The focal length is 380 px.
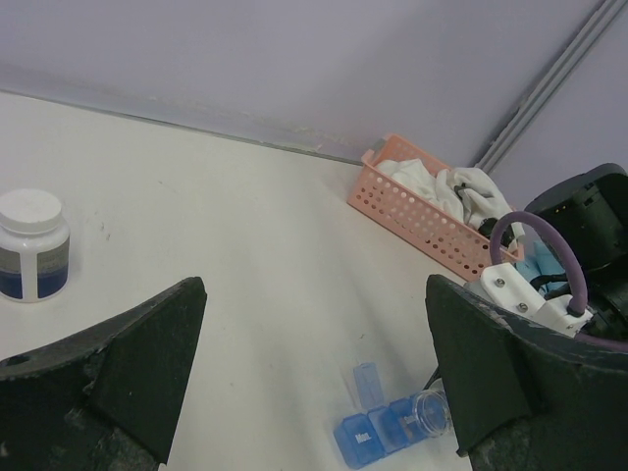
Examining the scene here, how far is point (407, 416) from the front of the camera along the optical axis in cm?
35.9

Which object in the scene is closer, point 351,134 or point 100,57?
point 100,57

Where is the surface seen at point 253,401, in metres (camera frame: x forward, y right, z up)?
(0.331, -0.058, -0.145)

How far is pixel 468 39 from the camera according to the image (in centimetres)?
71.4

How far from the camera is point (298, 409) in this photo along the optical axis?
1.125 feet

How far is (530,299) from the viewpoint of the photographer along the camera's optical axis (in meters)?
0.23

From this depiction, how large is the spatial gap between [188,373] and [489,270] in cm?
18.8

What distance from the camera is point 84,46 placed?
51.9cm

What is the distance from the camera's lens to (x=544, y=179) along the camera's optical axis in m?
0.84

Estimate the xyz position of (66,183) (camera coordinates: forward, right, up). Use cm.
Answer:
(42.2, -28.3, 5.7)

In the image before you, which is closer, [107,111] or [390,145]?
[107,111]

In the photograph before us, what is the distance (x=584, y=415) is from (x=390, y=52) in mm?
719

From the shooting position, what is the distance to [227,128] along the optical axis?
2.176 ft

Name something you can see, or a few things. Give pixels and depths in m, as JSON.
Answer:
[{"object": "strip", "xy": [376, 434], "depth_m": 0.332}]

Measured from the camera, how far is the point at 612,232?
255mm

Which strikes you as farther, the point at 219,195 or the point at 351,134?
the point at 351,134

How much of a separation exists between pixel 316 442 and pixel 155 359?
27.1 centimetres

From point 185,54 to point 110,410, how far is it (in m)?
0.60
